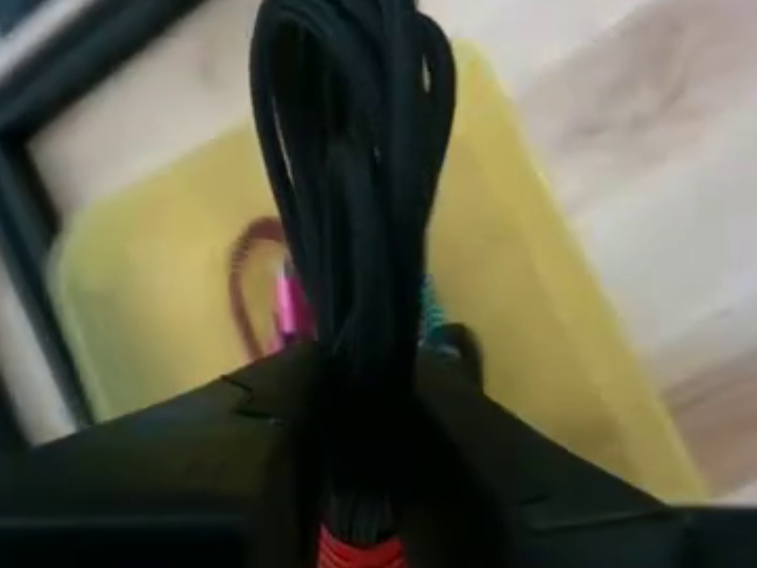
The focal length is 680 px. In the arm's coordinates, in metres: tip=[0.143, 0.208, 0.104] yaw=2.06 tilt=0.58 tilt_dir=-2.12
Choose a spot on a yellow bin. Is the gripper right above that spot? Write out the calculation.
Yellow bin: pixel (139, 261)
Going straight down, the gripper lands at: (440, 363)
Gap right in the image ≈ -0.112 m
Gap up in the image ≈ 0.039 m
Image right, in the arm's axes = (cos(yaw), sin(yaw)) = (cos(2.06), sin(2.06)) = (-0.470, 0.883)
Image up, in the arm's axes = (-sin(yaw), cos(yaw)) = (-0.883, -0.470)
Move = gap right × image right + gap up × image up = -0.112 × (-0.470, 0.883) + 0.039 × (-0.883, -0.470) = (0.018, -0.117) m
Goal = tip + move = (0.143, 0.208) + (0.018, -0.117) = (0.161, 0.091) m
Distance to move = √(0.018² + (-0.117)²) = 0.118 m
Lined up (within 0.02 m)? 0.118 ≥ 0.02, so no
